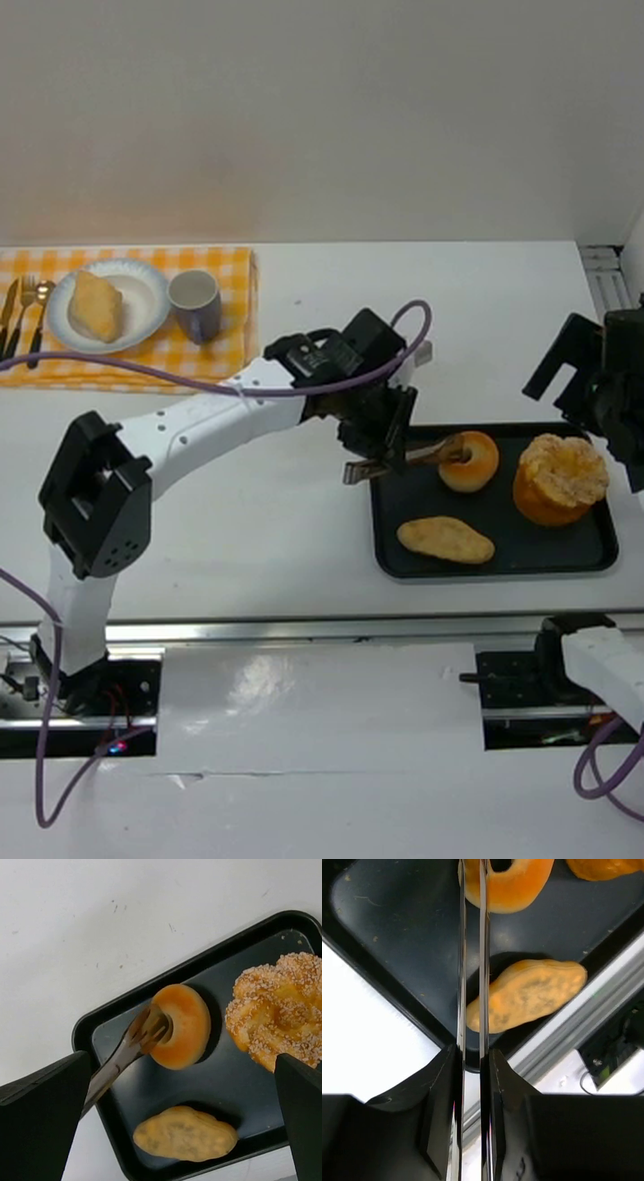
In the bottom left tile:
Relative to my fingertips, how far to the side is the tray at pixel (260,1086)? It comes to 0.085 metres right.
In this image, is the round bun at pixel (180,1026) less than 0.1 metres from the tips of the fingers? No
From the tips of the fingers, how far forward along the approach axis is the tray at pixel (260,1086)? Roughly 0.104 metres ahead of the tips.
